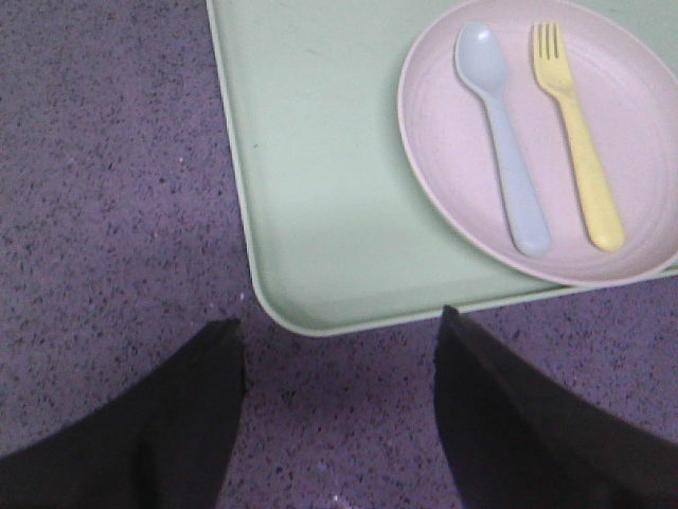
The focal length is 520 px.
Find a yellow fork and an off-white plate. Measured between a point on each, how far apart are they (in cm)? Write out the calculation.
Yellow fork: pixel (606, 233), depth ~ 30.8 cm
Off-white plate: pixel (627, 89), depth ~ 35.0 cm
Difference across the image ~ 10.2 cm
Depth difference = 35.0 - 30.8 = 4.2 cm
Straight-line distance = sqrt(difference across the image**2 + depth difference**2) = sqrt(10.2**2 + 4.2**2) = 11.0 cm
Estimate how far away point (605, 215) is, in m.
0.313
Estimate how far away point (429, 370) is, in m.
0.276
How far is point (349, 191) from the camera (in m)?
0.302
